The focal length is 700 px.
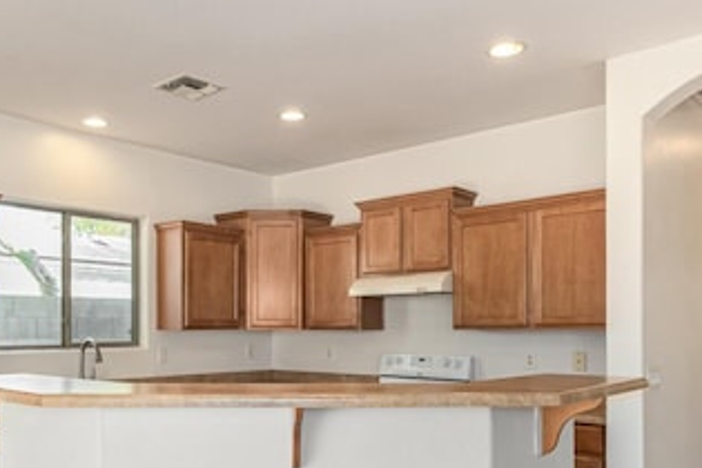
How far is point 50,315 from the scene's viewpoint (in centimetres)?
456

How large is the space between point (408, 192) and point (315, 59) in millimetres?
1962

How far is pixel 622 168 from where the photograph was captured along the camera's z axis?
3.77m

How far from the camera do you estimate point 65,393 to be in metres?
1.96

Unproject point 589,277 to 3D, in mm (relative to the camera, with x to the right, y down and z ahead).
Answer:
(1343, 267, 4197)

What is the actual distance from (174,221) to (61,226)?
87cm

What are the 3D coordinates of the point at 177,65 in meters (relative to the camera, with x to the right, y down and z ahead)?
(-0.90, -0.85, 3.69)

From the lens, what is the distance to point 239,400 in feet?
6.59

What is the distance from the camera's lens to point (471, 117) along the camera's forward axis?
15.8ft

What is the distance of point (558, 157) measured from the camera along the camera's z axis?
4849mm

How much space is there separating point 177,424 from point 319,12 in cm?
189

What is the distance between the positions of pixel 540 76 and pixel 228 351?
3.17 meters

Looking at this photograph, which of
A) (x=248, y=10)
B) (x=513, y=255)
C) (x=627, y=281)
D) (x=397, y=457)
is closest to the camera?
(x=397, y=457)

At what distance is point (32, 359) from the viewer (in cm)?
431

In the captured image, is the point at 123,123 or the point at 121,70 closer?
the point at 121,70

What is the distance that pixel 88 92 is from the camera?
4015 mm

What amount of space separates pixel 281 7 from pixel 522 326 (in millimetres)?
2448

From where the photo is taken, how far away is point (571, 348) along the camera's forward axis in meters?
4.60

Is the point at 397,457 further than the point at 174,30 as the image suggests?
No

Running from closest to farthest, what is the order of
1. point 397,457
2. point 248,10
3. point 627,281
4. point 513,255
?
point 397,457 < point 248,10 < point 627,281 < point 513,255

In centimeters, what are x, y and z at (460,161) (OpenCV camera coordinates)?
(76, -50, 530)

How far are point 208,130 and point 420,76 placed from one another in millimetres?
1605

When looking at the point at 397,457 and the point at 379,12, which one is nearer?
the point at 397,457
